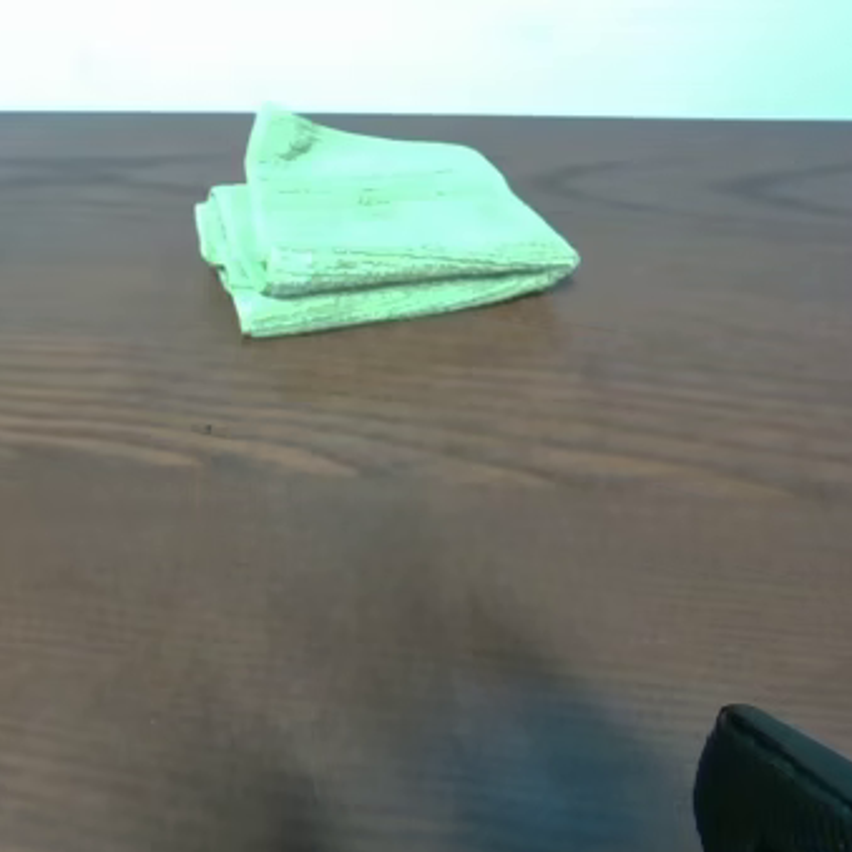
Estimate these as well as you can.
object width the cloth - 15.3 cm
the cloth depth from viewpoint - 37.6 cm
